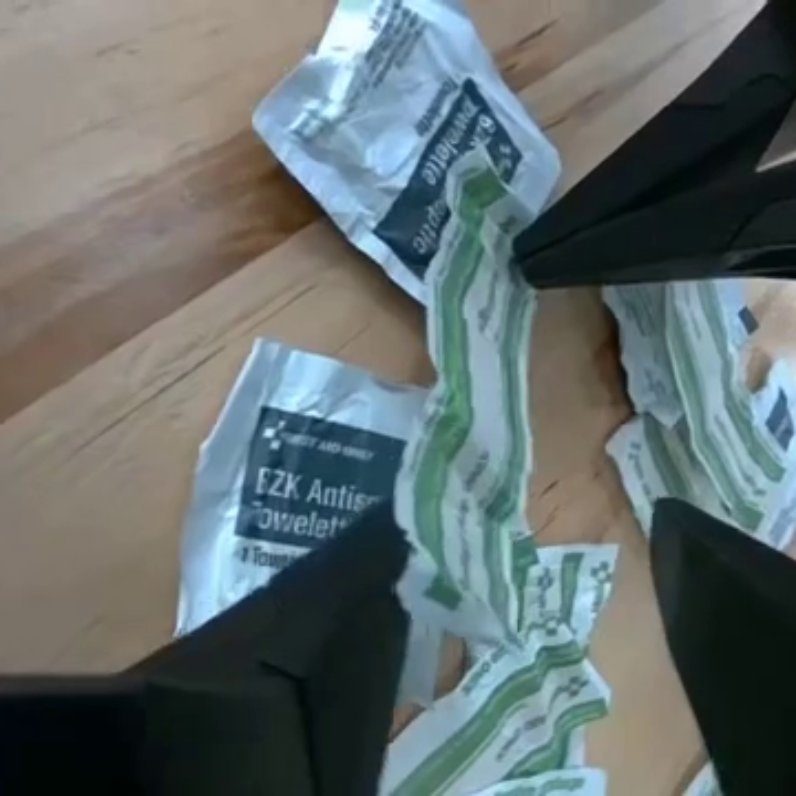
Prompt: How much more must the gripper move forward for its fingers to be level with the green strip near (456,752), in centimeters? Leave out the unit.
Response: 1.1

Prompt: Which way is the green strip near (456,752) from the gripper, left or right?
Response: left

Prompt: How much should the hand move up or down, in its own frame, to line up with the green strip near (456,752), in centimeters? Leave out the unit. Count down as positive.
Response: 5.6

